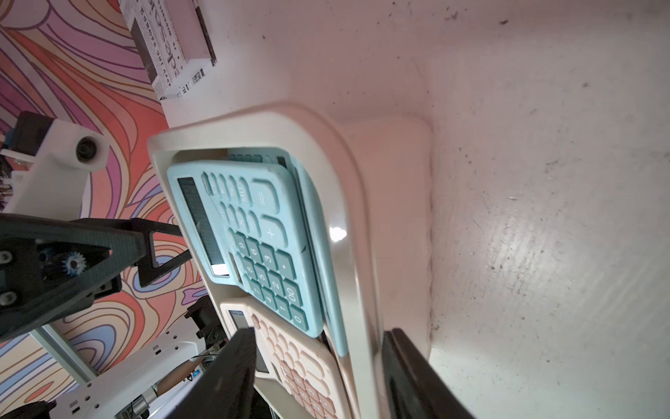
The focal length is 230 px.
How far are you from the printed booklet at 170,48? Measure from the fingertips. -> around 40.4 cm
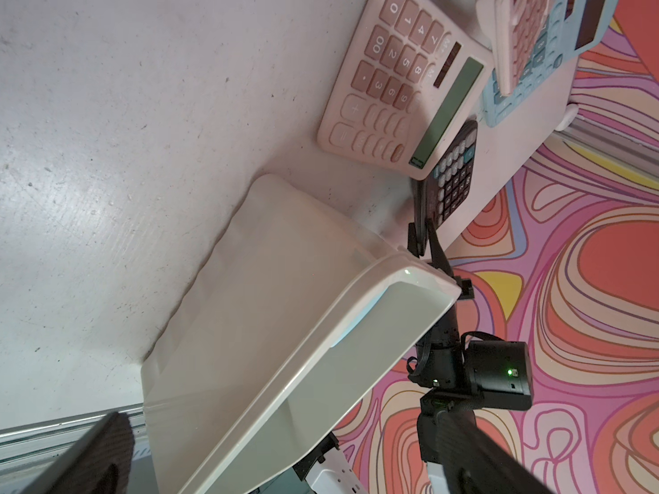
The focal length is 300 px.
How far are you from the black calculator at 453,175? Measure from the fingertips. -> around 41.5 cm
